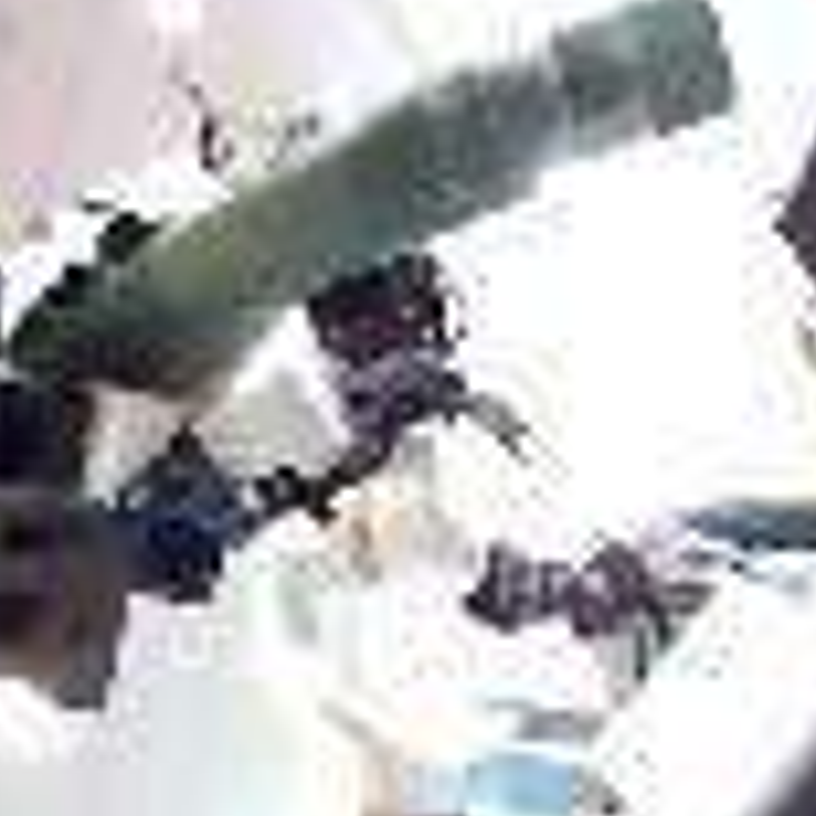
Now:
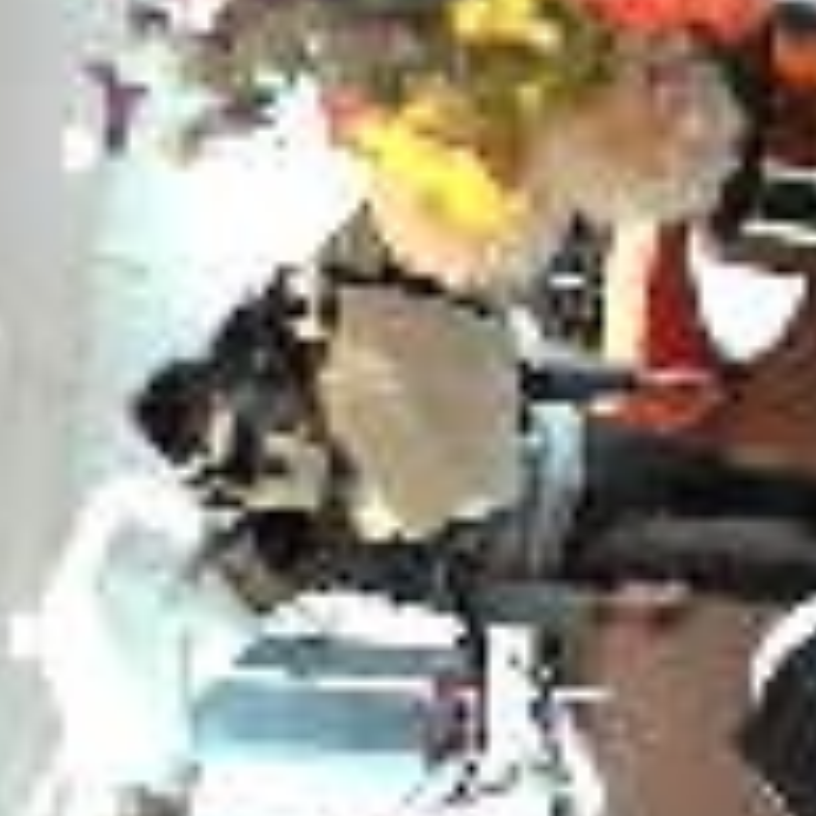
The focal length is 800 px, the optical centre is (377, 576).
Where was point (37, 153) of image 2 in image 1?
hidden
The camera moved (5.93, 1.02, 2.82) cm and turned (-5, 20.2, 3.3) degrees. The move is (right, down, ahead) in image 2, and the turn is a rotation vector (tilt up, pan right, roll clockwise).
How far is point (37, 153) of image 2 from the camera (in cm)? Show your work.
Match in image 1: hidden, so can't triangulate
Estimated depth ≈ 308.5 cm
